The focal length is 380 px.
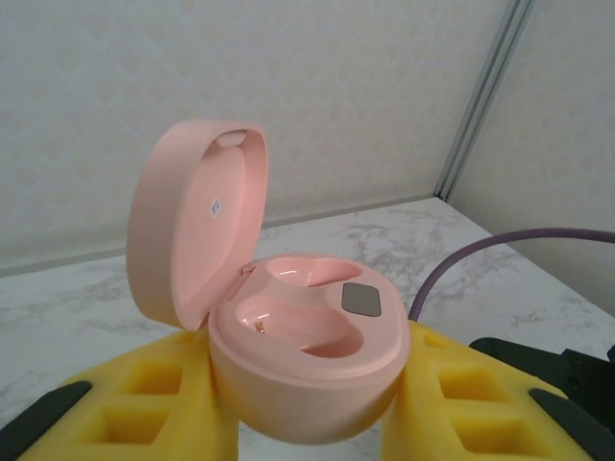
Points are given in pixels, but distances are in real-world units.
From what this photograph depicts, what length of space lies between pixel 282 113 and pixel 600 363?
0.505 m

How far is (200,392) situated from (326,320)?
0.030 metres

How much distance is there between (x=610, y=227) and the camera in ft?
2.206

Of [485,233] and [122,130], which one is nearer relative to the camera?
[122,130]

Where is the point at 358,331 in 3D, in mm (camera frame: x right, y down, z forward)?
(11, 21, 77)

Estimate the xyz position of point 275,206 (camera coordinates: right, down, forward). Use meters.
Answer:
(-0.055, -0.044, 0.705)

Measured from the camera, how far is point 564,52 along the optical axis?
0.686 metres

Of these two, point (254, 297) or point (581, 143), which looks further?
point (581, 143)

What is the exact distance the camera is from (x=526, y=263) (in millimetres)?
725

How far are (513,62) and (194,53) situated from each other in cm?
65.0

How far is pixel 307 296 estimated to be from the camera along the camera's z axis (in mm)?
89

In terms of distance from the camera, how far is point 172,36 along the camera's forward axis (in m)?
0.450

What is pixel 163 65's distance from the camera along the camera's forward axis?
466 millimetres

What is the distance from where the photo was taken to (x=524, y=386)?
0.220 feet

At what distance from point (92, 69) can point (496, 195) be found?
0.803m

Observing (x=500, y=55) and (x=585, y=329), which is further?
(x=500, y=55)

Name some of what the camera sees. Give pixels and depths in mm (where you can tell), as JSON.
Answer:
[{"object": "purple cable", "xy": [473, 248]}, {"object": "pink charging case", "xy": [307, 376], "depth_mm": 66}]

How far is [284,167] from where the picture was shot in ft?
2.173
